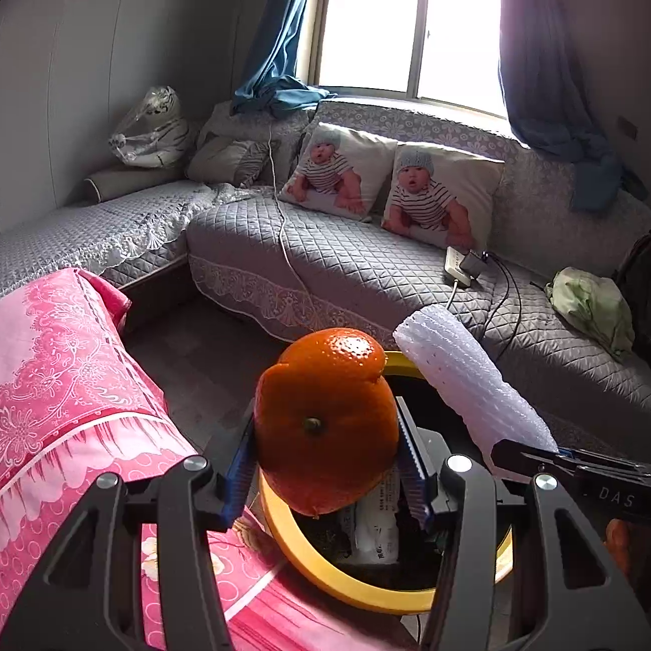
Is the width of the large orange seen at (x=324, y=412) above 7 cm?
Options: No | Yes
=> No
